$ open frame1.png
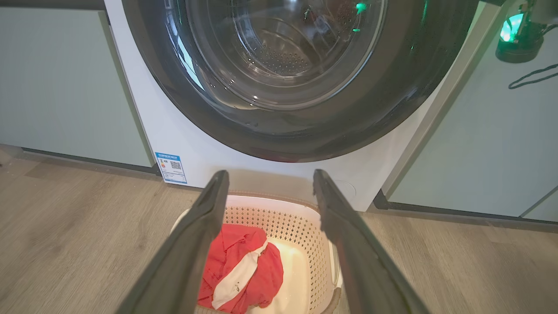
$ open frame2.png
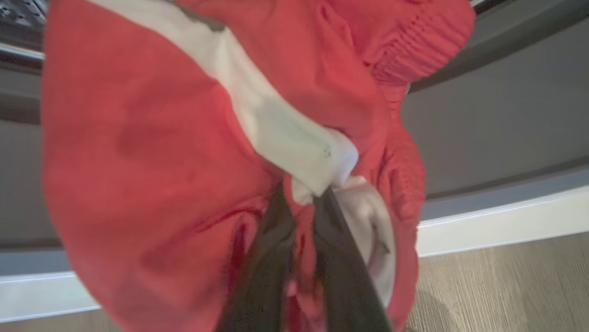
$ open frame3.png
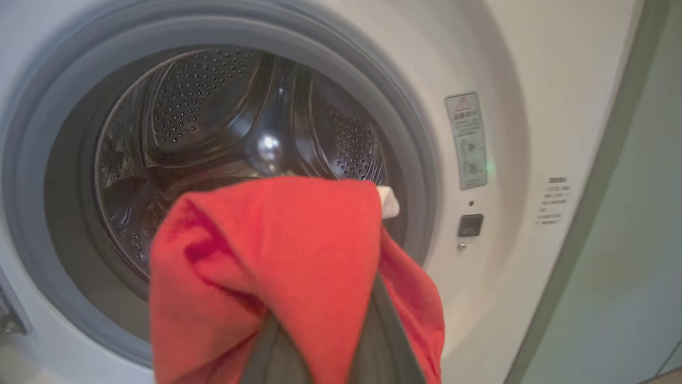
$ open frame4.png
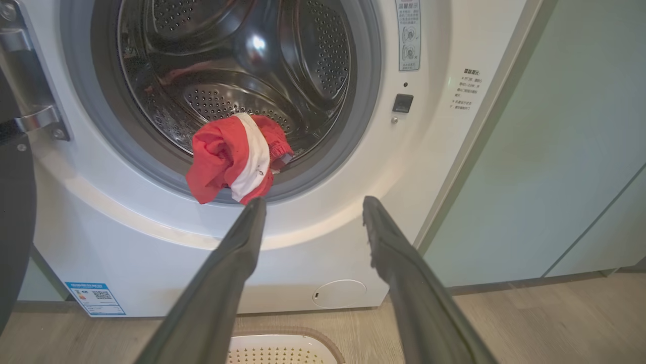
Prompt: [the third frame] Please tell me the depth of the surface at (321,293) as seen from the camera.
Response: 64 mm

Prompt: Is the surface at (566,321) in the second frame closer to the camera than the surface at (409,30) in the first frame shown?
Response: no

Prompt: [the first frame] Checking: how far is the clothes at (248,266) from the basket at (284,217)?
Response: 147 mm

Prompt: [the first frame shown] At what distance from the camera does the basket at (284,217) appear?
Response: 503 mm

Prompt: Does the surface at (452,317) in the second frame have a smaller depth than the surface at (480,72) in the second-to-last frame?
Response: no

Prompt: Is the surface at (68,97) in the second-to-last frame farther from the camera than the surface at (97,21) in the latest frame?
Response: no

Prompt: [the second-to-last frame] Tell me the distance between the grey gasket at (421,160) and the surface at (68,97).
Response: 243 mm

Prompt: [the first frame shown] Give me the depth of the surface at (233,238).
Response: 420 mm

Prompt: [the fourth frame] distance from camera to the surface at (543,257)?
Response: 570 mm

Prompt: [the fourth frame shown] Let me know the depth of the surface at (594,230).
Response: 546 mm

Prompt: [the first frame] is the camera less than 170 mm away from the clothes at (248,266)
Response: no

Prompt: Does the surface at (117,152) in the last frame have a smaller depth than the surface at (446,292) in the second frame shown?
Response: yes

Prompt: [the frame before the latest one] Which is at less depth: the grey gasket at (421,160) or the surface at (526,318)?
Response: the grey gasket at (421,160)

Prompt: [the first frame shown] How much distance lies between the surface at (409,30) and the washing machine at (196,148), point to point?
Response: 480 mm

